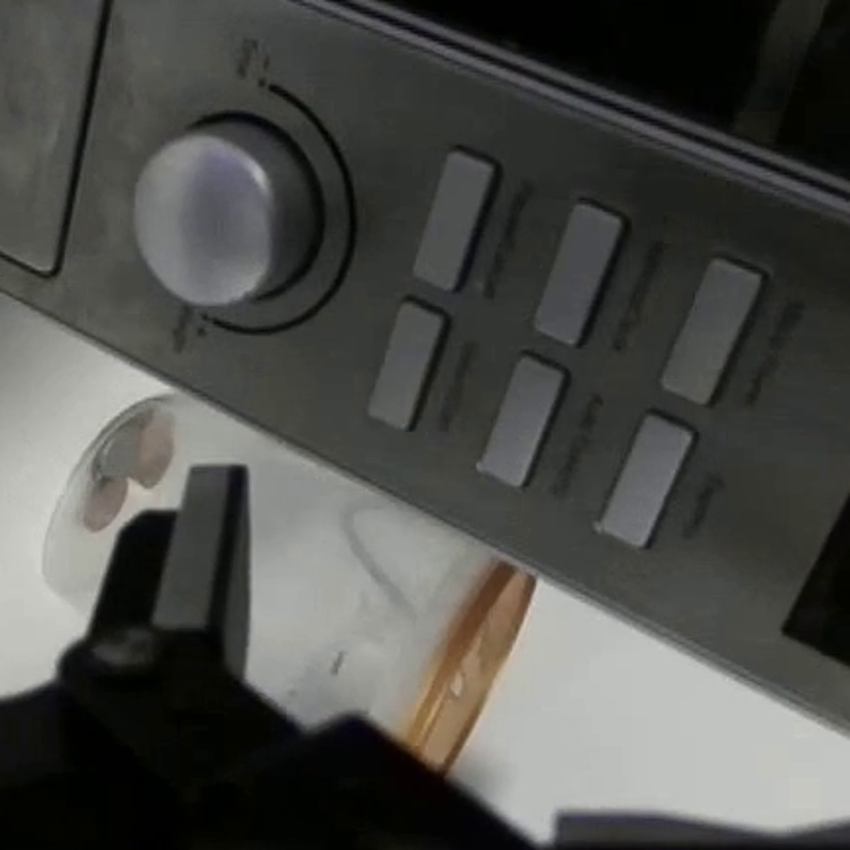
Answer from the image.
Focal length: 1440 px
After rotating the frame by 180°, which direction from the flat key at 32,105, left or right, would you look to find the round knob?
left
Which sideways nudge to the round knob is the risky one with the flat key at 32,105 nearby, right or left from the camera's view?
left
